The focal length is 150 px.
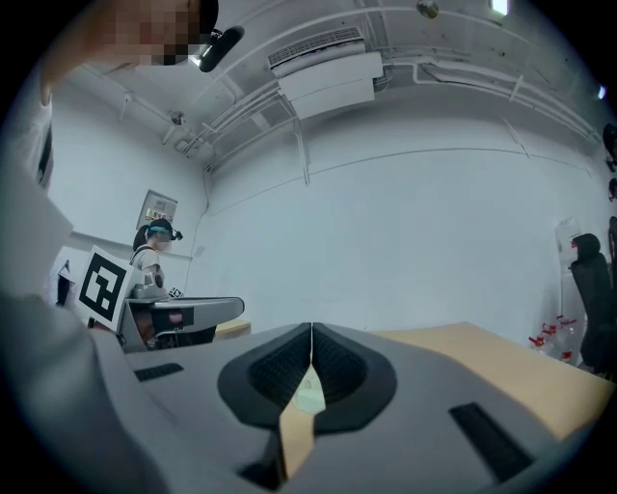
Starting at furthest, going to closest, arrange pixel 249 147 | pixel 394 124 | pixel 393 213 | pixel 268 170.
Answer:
pixel 249 147 > pixel 268 170 > pixel 394 124 > pixel 393 213

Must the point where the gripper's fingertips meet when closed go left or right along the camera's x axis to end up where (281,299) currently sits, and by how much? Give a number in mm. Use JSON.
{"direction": "left", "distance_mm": 237}

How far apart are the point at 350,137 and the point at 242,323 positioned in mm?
2138

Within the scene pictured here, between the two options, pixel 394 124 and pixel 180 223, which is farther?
pixel 180 223

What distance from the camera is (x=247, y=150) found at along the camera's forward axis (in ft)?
5.999

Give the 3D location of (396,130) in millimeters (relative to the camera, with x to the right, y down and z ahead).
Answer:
(844, -1144, 1075)

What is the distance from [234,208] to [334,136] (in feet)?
4.733

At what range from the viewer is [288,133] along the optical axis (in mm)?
1611

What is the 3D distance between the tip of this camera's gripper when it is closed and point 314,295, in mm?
1043

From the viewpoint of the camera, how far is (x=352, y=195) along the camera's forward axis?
44.66 inches

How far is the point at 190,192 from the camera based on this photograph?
5.805 feet

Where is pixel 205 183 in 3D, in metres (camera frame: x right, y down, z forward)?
(-1.725, -1.054, 1.994)

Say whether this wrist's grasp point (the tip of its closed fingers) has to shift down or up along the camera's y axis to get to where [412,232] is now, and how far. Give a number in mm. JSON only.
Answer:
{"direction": "up", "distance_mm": 164}

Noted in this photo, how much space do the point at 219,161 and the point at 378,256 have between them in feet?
8.614

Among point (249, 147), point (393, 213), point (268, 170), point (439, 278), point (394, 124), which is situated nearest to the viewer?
point (439, 278)

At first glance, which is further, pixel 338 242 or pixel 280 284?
pixel 280 284

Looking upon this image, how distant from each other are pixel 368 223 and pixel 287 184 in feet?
2.941

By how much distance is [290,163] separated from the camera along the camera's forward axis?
1.469 meters

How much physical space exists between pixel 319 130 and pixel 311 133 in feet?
0.319

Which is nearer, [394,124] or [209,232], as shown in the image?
[394,124]

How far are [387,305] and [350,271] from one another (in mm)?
349

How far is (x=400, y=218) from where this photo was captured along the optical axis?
0.959 m

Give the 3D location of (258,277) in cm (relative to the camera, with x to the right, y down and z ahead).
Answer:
(-49.3, 28.6, 133.8)

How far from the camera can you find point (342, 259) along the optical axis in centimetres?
107.2

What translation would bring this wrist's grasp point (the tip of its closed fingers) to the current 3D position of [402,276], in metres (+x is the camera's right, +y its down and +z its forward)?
(0.634, 0.143, 0.782)

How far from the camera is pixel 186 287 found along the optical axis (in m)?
1.650

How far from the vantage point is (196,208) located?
185.4cm
